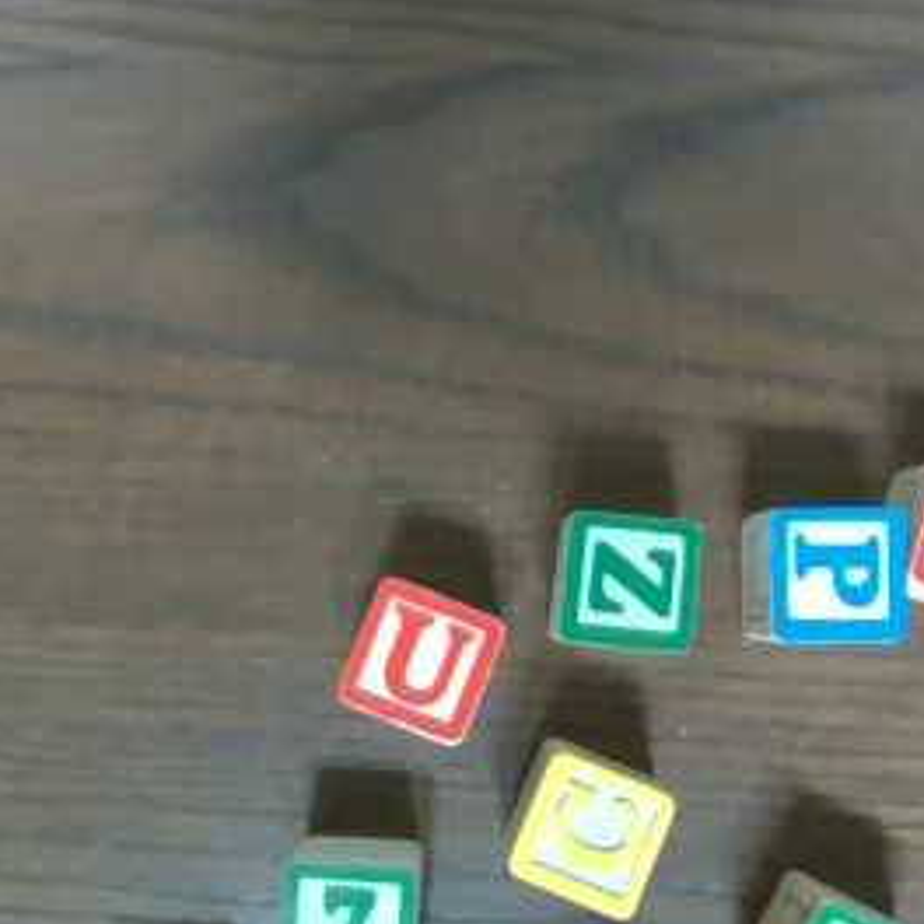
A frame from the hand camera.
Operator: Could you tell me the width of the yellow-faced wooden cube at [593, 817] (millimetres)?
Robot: 33 millimetres
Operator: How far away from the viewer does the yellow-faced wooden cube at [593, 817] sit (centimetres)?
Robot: 25.3 centimetres
